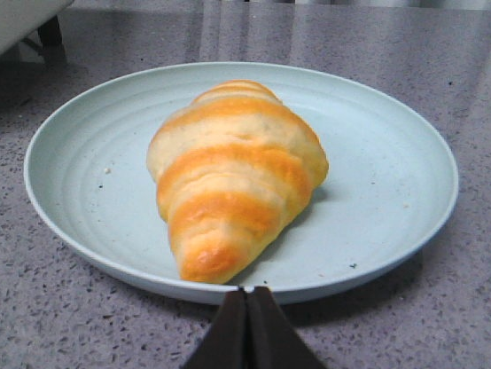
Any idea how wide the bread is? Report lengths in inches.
3.0 inches
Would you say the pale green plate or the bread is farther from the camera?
The pale green plate
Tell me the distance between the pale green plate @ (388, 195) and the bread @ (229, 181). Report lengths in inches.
3.7 inches
